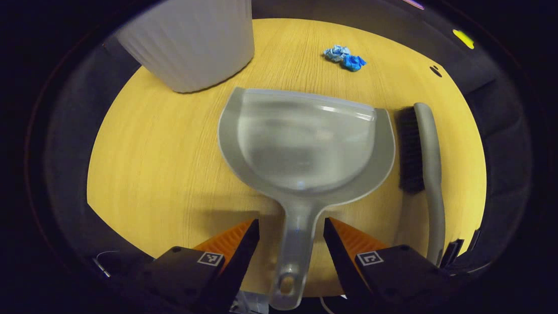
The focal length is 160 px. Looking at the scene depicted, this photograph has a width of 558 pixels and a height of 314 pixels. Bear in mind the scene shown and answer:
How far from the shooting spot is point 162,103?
22.0 cm

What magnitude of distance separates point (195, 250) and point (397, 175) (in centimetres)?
23.8

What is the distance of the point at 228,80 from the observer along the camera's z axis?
0.226 m

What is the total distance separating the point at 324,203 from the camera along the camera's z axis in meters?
0.133

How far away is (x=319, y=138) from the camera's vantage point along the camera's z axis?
0.609 ft

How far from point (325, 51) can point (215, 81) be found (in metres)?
0.191

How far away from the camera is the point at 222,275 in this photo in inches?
2.28

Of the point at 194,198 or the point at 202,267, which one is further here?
the point at 194,198

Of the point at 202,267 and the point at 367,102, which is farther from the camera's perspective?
the point at 367,102

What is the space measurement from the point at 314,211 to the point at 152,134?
271mm

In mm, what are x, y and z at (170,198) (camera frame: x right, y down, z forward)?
(-153, 63, 181)

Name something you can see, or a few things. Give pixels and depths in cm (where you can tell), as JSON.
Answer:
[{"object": "wooden desktop", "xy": [168, 152], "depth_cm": 19.7}, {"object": "grey dustpan", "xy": [306, 142], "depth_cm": 18.6}, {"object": "grey garbage bin", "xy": [193, 32]}, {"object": "small broom", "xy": [422, 152]}]

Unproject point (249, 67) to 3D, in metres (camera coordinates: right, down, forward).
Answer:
(-0.053, -0.173, 0.232)

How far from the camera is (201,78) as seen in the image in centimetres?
18.6

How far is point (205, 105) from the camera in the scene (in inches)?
8.45

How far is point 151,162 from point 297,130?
226 mm

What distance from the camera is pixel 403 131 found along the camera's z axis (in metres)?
0.188
